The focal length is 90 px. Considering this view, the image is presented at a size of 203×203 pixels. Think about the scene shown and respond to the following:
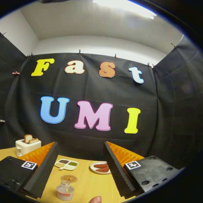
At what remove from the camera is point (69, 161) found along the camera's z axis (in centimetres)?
53.9

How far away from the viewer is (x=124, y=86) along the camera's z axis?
1006 mm

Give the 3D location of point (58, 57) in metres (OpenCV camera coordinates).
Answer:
(-0.556, -0.731, 1.056)

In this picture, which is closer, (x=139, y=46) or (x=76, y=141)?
(x=76, y=141)

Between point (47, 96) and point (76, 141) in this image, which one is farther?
point (47, 96)

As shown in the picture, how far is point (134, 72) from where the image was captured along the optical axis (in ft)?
3.66

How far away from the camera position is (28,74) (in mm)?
919

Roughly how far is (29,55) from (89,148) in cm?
189.8

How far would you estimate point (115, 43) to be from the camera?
4.533 feet

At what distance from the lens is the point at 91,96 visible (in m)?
0.92

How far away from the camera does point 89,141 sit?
0.78 m

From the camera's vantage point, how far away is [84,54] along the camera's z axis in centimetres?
111.5

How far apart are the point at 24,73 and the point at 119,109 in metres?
1.37

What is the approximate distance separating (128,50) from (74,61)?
3.245 feet

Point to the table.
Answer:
(94, 183)

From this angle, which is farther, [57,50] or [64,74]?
[57,50]

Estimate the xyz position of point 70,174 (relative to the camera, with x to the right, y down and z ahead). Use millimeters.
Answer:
(-149, 493, 355)

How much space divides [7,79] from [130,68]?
65.93 inches
